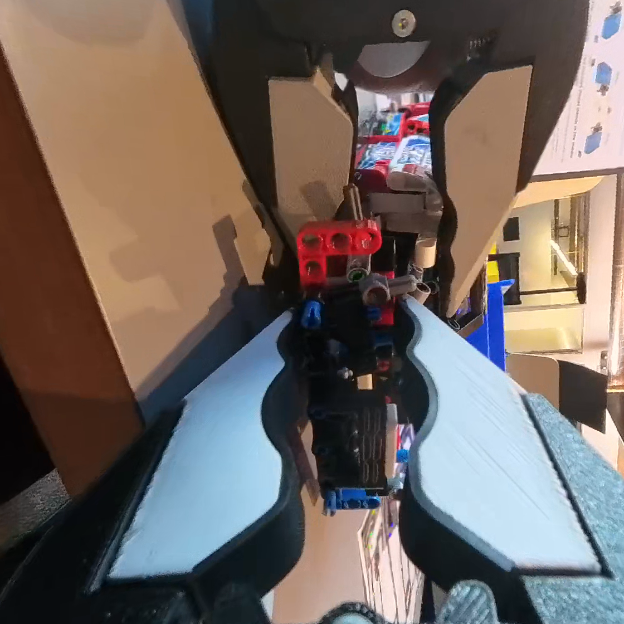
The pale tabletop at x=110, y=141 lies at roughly 10.2 centimeters from the camera.
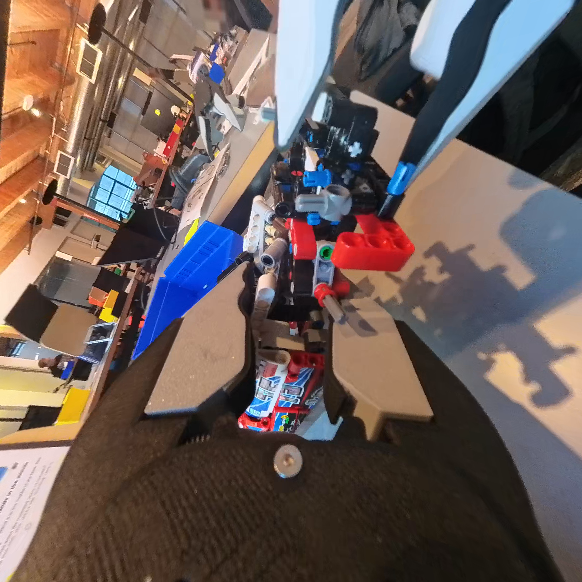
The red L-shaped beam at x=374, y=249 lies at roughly 6.6 centimeters from the camera.
